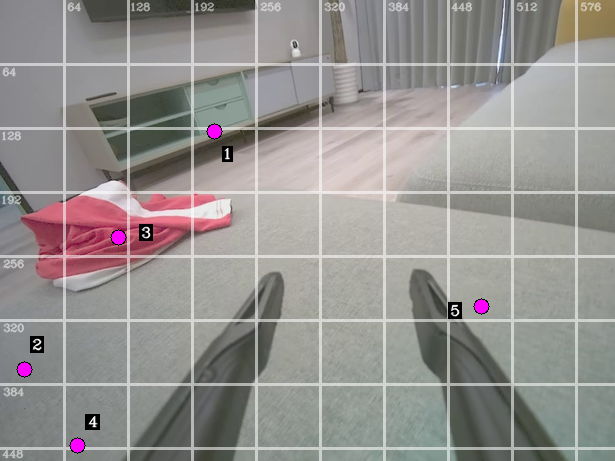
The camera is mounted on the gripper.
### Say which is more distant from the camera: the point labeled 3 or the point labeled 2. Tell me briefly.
The point labeled 3 is more distant.

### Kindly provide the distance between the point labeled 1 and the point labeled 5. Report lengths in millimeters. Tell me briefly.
2307 mm or so.

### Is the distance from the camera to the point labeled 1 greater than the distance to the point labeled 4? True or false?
True.

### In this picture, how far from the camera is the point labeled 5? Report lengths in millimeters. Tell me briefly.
The camera is 169 mm from the point labeled 5.

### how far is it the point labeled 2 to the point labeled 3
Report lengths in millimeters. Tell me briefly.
Best guess: 128 mm.

